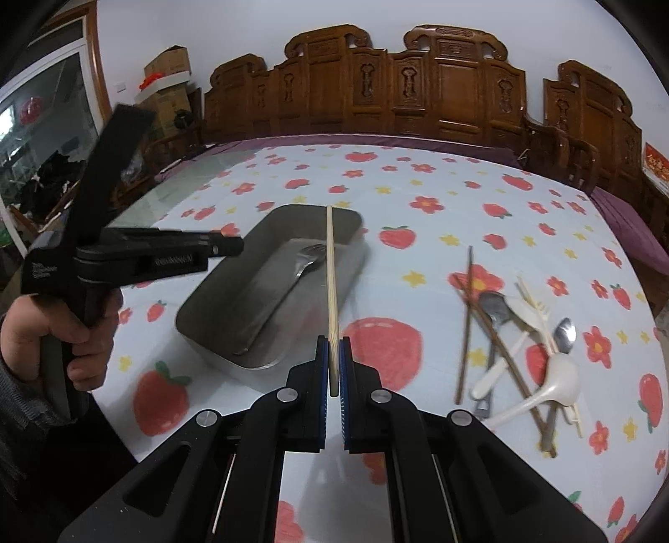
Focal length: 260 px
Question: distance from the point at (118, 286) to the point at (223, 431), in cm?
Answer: 9.3 cm

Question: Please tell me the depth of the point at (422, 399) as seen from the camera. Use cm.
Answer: 18.2 cm

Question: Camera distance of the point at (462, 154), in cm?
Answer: 85.6 cm

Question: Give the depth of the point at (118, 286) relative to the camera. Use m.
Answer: 0.095 m

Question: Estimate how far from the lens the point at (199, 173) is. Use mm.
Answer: 710 mm

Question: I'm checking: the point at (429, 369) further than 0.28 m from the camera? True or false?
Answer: False

